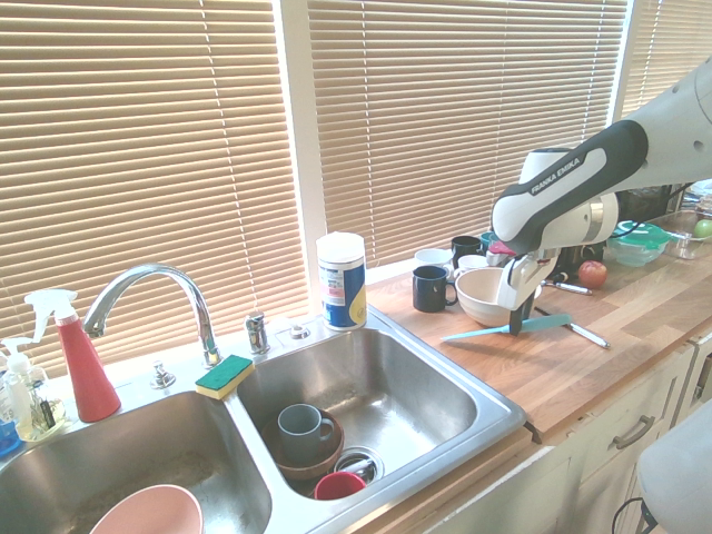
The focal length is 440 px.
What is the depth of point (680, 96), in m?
0.43
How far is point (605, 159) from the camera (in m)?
0.48
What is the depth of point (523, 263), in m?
0.74
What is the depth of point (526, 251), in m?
0.63
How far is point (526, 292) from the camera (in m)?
0.77
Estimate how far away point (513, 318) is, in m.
0.83
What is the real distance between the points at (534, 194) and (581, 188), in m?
0.07
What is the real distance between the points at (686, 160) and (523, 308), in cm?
41.2
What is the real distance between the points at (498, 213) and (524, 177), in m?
0.12
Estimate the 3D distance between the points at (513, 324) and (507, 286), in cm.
14.2
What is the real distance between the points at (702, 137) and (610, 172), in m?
0.08
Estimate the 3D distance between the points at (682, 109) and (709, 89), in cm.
2.9
